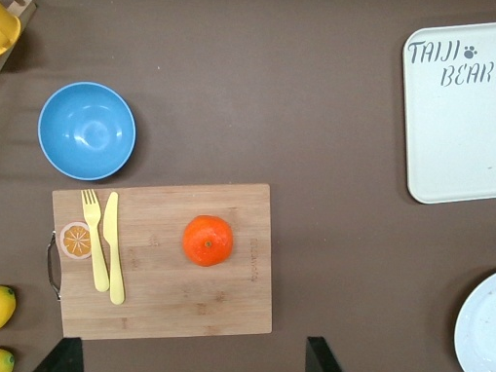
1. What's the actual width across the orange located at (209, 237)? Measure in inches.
2.8 inches
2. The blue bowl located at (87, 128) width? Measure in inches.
5.2 inches
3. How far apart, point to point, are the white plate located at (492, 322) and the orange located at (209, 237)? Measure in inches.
19.5 inches
